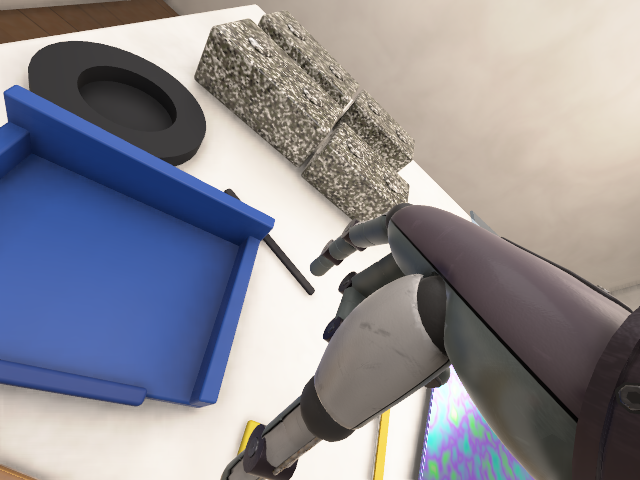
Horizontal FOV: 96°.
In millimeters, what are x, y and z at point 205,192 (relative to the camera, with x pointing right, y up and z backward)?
(-134, 56, -338)

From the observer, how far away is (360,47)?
5.672 ft

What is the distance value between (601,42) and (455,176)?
36.58 inches

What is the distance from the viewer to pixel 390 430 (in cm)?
43.5

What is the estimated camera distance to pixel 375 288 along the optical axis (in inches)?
6.44

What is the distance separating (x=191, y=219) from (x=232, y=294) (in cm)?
11.7

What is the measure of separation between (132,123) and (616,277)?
3.17m

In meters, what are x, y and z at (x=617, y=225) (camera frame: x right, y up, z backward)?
(2.036, 0.099, -1.979)

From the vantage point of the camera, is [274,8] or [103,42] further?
[274,8]

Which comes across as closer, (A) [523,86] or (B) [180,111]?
(B) [180,111]

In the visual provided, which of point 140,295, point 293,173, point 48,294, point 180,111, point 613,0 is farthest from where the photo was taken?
point 613,0

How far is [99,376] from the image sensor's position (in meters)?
0.26

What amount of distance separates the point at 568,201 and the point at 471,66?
1149 mm

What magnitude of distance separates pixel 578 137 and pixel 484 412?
7.616 feet

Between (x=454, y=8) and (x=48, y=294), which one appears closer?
(x=48, y=294)

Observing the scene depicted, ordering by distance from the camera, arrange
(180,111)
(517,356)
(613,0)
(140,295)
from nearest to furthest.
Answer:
(517,356) < (140,295) < (180,111) < (613,0)

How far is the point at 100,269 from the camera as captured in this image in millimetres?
300

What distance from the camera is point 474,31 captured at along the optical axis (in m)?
1.54

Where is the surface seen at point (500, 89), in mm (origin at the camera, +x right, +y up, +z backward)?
(1042, 869, -1670)

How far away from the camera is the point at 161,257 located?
342 millimetres

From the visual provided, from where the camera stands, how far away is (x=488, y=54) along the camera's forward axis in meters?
1.58

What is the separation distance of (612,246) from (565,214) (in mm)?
449

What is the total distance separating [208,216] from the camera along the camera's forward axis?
36.8 cm
